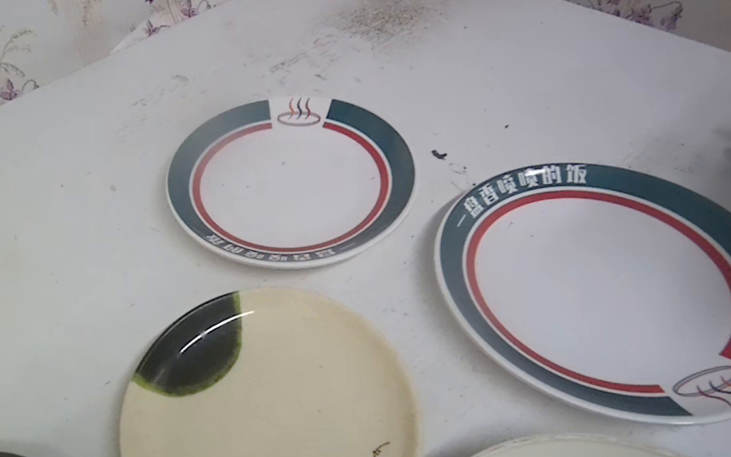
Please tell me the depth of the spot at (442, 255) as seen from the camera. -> 36.3 centimeters
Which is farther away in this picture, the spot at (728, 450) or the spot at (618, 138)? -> The spot at (618, 138)
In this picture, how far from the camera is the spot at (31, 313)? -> 30.9 centimeters
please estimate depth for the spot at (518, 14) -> 61.0 centimeters
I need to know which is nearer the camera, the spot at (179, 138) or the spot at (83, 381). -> The spot at (83, 381)
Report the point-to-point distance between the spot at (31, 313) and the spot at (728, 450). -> 38.8 centimeters
